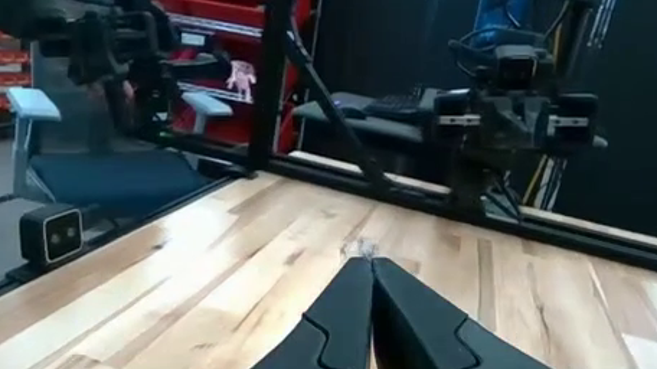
point (x=562, y=121) observed depth - 561 millimetres
distance camera to point (x=198, y=293) - 420 millimetres
range to point (x=79, y=312) - 365 millimetres
